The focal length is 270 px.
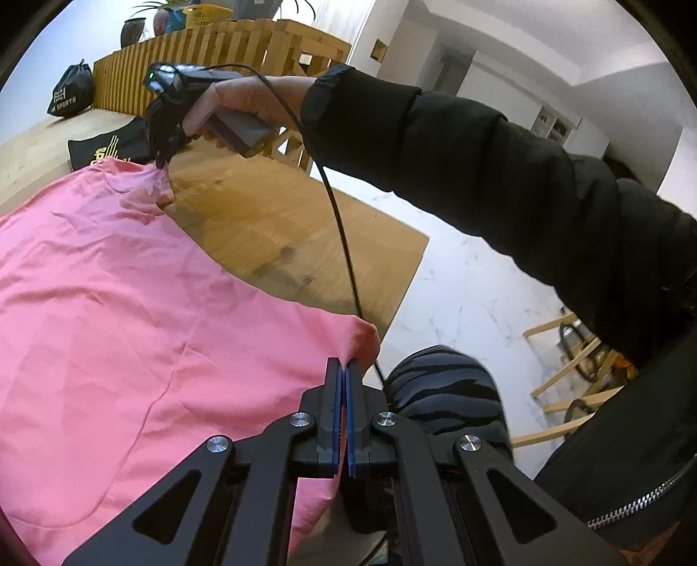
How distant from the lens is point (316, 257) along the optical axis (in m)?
0.272

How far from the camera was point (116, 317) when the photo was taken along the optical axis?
153 millimetres

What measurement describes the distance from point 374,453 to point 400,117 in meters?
0.181

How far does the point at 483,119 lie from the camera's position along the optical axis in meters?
0.123

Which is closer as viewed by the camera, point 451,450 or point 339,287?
point 451,450

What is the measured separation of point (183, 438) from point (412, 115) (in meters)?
0.247

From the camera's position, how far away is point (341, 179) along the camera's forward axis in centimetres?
154.6

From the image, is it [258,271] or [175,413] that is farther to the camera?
[258,271]

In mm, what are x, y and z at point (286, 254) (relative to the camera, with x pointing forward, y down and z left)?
(263, -40, 59)

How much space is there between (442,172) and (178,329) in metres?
0.212

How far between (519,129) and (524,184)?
0.137ft

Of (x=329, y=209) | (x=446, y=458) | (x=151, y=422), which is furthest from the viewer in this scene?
(x=329, y=209)

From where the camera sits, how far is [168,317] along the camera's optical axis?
0.552 ft

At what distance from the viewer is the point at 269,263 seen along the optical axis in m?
0.250

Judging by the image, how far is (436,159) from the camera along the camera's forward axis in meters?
0.149

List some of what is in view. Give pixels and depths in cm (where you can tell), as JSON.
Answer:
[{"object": "pink shirt", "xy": [144, 314], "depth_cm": 16.3}, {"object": "wooden counter", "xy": [279, 227]}]

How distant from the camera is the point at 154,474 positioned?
0.098 m

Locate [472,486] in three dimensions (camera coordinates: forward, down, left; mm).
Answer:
(48, 48, -32)
